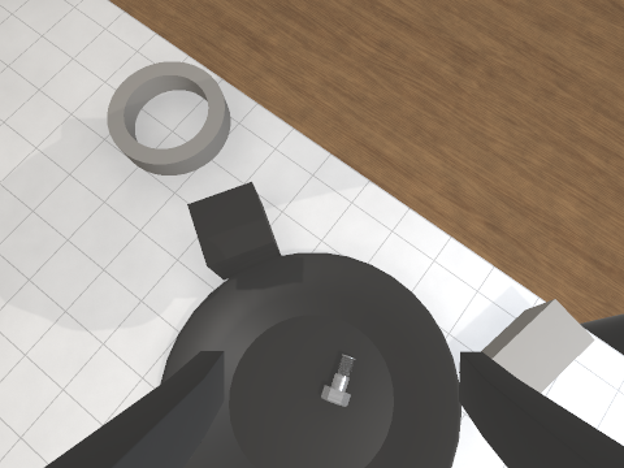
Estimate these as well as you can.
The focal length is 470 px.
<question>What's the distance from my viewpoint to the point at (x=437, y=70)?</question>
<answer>1.432 meters</answer>
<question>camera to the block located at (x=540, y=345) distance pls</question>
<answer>0.323 meters</answer>
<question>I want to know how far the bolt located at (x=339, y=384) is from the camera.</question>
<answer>0.363 meters</answer>
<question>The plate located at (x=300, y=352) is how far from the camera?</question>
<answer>0.387 meters</answer>
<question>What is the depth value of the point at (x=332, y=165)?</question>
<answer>0.438 meters</answer>
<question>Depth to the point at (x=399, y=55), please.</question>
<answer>1.456 meters</answer>
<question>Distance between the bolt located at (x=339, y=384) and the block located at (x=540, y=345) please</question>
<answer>0.150 meters</answer>
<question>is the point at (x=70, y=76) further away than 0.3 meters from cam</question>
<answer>yep</answer>
